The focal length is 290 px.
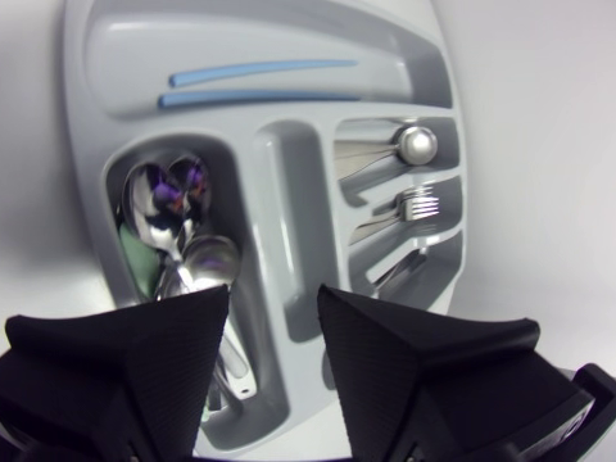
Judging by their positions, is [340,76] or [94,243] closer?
[94,243]

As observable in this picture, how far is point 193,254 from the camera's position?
5.01 inches

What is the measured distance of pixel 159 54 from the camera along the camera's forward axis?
120mm

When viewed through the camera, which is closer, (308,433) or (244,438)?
(244,438)

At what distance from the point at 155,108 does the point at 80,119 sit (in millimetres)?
52

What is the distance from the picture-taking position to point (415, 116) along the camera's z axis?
217 mm

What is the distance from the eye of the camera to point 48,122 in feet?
0.287

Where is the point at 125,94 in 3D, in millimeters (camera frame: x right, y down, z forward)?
(-89, -68, 112)

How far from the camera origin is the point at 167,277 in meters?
0.121

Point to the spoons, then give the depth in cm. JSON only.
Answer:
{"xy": [175, 225], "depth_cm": 11.6}

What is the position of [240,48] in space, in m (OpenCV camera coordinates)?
(-0.040, -0.115, 0.155)

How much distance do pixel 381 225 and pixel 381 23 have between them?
0.185 meters

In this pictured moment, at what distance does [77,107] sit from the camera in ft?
0.251

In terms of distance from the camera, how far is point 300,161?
0.161 metres

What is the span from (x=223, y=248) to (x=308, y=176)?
0.204 feet

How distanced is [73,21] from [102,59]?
0.035 m

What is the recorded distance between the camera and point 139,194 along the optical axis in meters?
0.103

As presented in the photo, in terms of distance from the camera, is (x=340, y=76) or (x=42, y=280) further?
(x=340, y=76)
